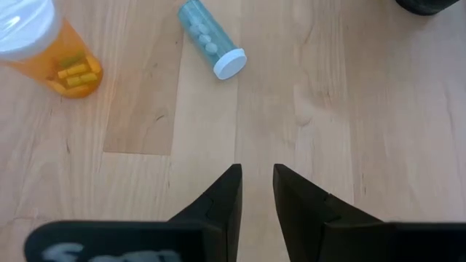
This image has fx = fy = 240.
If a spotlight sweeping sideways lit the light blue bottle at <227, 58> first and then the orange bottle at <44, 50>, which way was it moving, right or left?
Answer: left
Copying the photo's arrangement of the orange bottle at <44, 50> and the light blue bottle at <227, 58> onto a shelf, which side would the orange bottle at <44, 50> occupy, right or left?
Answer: left
